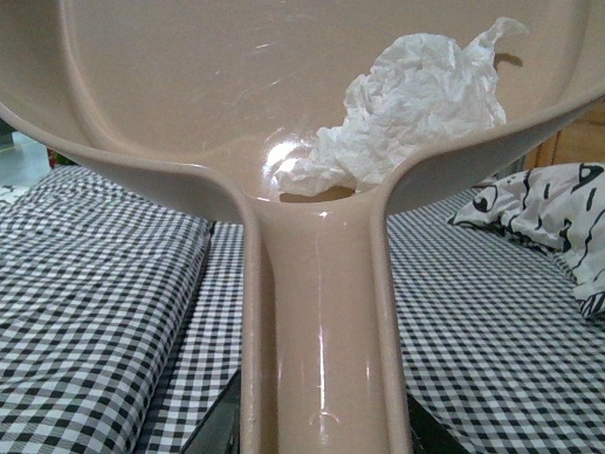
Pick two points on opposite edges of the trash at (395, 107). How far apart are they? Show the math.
Real size ≈ 8.6 cm
Edge pixels: (265, 170), (494, 60)
Size in the image = √((494 − 265)² + (170 − 60)²) = 254 px
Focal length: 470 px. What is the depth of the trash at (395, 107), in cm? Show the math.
Distance from the camera = focal length × real size ÷ size in the image = 470 × 8.6 ÷ 254 = 15.9 cm
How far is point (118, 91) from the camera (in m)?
0.186
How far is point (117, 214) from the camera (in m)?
0.992
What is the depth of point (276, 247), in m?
0.100
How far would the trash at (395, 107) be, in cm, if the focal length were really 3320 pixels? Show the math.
Distance from the camera = focal length × real size ÷ size in the image = 3320 × 8.6 ÷ 254 = 112.4 cm
